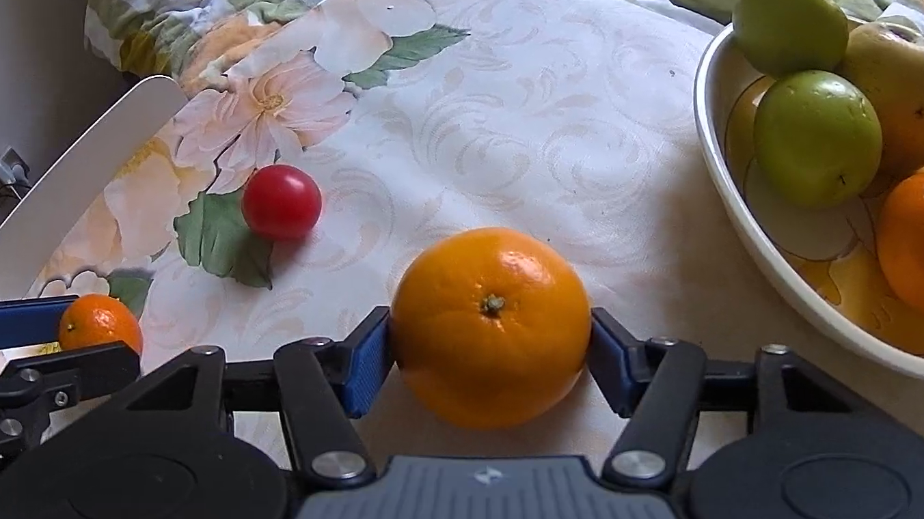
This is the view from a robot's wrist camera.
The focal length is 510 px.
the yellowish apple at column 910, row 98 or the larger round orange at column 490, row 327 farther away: yellowish apple
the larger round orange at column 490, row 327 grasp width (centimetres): 4.8
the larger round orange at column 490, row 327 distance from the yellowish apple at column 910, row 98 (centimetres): 18.0
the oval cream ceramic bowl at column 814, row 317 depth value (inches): 5.0
